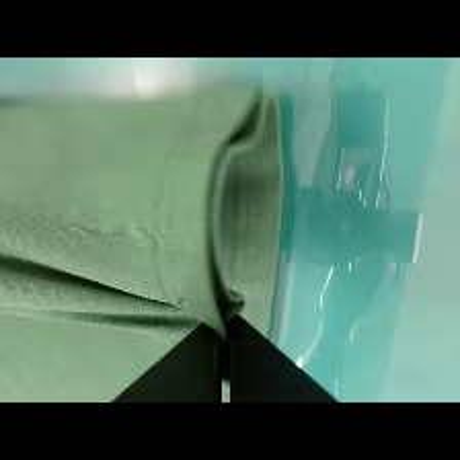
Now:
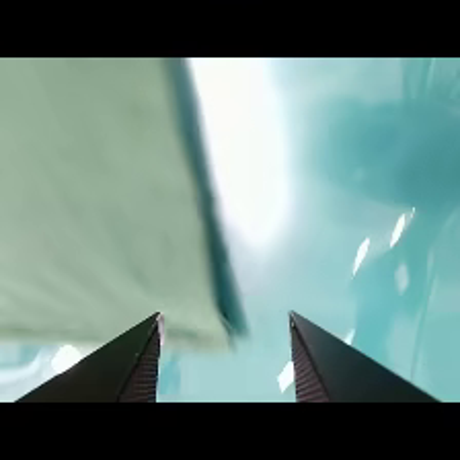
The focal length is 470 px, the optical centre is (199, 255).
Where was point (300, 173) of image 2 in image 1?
out of view
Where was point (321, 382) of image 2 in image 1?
on the gripper
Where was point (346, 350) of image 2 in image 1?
on the gripper
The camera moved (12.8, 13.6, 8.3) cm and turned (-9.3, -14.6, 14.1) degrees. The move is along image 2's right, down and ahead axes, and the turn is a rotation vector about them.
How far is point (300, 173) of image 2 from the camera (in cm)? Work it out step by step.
Match in image 1: out of view, so can't triangulate
Depth by eye ~ 20.5 cm
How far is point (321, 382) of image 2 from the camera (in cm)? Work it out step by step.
Match in image 1: it moves with the camera, so can't triangulate
Depth by eye ~ 13.1 cm
